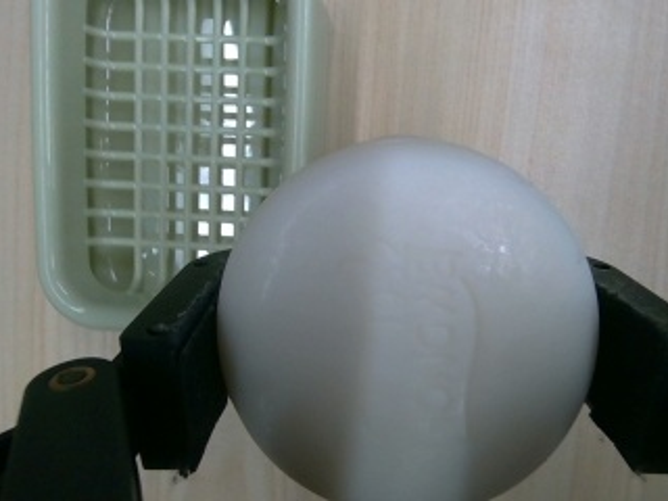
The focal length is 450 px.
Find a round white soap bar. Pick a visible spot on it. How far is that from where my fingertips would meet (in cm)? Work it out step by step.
Where the fingertips would meet: at (393, 280), depth ≈ 11.4 cm
Round white soap bar: at (408, 307), depth ≈ 6.7 cm
Forward = object depth - fingertip depth = 6.7 - 11.4 = -4.7 cm
Right of the fingertips ≈ -0.2 cm
Down from the fingertips ≈ 0.1 cm
Straight-line distance = sqrt(forward^2 + right^2 + down^2) = sqrt((-4.7)^2 + (-0.2)^2 + 0.1^2) = 4.7 cm
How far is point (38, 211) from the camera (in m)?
0.142
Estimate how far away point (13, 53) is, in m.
0.166
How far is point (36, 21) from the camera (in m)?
0.134
